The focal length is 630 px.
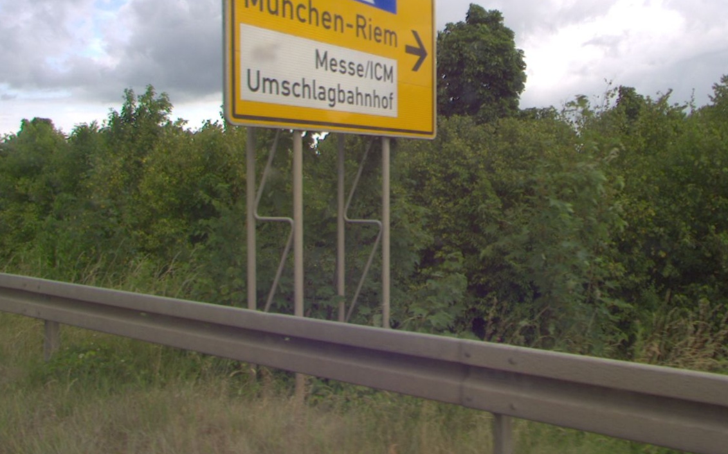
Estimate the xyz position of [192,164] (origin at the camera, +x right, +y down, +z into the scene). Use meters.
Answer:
(-4.93, -1.78, 18.78)

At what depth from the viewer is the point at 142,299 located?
781cm

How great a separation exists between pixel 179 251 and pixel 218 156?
296cm

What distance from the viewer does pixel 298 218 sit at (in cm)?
552

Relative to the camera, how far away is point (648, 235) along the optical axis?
40.2ft

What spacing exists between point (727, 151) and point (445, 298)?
631cm

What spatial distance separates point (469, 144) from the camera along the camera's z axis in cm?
1542

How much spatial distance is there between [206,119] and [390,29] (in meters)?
16.9

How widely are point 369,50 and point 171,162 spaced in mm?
15611

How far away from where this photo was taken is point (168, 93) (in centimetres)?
2427

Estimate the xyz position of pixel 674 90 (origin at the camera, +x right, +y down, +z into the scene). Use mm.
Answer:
(7718, -3249, 14934)

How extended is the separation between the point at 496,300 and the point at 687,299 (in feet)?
12.5

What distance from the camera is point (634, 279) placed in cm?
1159

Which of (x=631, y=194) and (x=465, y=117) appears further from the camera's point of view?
(x=465, y=117)

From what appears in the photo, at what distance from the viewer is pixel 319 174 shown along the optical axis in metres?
18.2

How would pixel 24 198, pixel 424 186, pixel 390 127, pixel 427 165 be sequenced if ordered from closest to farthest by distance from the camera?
pixel 390 127, pixel 427 165, pixel 424 186, pixel 24 198

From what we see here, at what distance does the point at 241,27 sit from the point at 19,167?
26.6m

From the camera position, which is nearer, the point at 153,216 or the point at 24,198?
the point at 153,216

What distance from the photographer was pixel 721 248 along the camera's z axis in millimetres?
10685

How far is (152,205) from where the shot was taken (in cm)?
1881

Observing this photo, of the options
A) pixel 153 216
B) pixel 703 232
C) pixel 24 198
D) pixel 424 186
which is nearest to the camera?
pixel 703 232

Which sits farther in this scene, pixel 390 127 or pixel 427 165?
pixel 427 165

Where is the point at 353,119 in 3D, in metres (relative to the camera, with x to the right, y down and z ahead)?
(-0.08, -0.81, 4.90)
